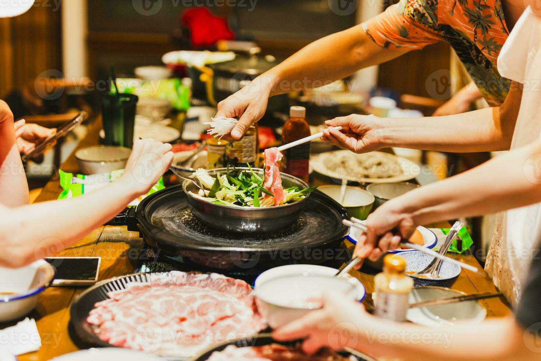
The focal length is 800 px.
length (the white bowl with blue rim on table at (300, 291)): 0.155 m
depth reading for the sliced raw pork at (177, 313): 1.183 m
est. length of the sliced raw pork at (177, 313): 0.251 m
